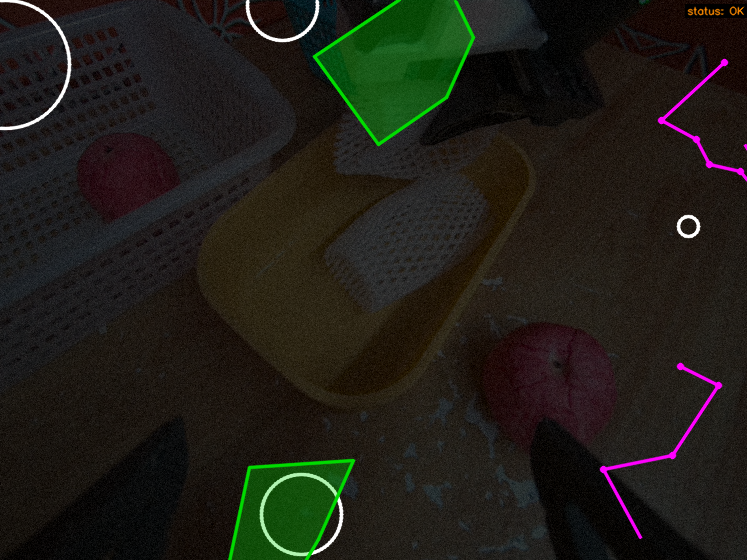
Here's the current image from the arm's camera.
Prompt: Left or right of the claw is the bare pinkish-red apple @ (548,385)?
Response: right

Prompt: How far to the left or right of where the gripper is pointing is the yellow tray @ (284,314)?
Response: left 5.7 cm

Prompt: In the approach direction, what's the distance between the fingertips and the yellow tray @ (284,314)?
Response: 15.5 cm

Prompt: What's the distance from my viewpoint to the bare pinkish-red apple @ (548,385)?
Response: 18.9 cm

